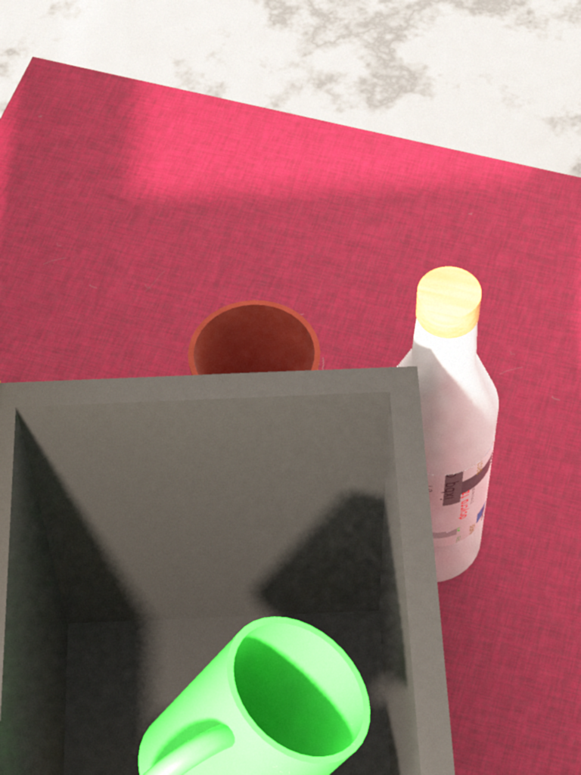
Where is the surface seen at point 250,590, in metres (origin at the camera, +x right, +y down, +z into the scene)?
(-0.022, 0.110, 1.044)

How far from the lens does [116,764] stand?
1020 millimetres

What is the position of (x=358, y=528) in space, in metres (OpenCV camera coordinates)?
(0.035, 0.073, 0.993)

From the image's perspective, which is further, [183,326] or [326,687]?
[183,326]

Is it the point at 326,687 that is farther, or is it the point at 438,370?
the point at 438,370

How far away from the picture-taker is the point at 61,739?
1.015m

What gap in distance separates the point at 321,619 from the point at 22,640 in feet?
0.771

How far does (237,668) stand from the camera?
828mm

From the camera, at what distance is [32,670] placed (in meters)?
0.910

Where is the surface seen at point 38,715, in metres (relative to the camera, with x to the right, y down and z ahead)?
(-0.121, 0.158, 0.926)

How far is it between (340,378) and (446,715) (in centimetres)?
17.5

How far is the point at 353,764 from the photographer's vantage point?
1.018 m

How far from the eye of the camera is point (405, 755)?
87.9cm

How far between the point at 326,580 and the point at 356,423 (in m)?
0.155

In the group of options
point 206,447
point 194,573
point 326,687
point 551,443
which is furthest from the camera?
point 551,443

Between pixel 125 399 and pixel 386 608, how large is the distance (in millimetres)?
197

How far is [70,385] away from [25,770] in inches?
6.94

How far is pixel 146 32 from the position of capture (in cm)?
233.1

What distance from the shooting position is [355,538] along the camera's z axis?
3.285 feet

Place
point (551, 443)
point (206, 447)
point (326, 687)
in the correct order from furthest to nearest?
point (551, 443), point (206, 447), point (326, 687)

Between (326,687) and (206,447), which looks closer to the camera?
(326,687)

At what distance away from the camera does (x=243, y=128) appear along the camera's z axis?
4.179 ft

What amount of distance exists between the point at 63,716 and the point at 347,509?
195 millimetres
